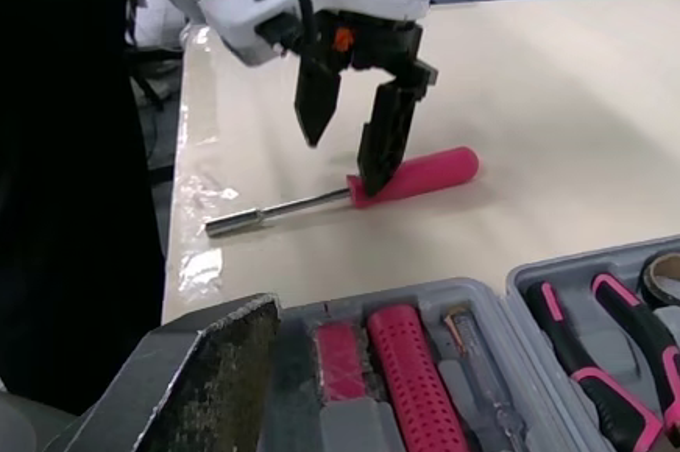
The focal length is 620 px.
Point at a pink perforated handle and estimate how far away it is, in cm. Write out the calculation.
Pixel: (449, 167)
Endpoints: (351, 193), (478, 161)
Span in the image = sqrt((478 - 351)^2 + (193 - 161)^2) = 131 px
Physical span: about 8.5 cm
Distance = focal length * physical span / span in the image = 620 * 8.5 / 131 = 40.2 cm
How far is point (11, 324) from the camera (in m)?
0.834
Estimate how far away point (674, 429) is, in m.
0.234
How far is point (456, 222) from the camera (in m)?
0.361
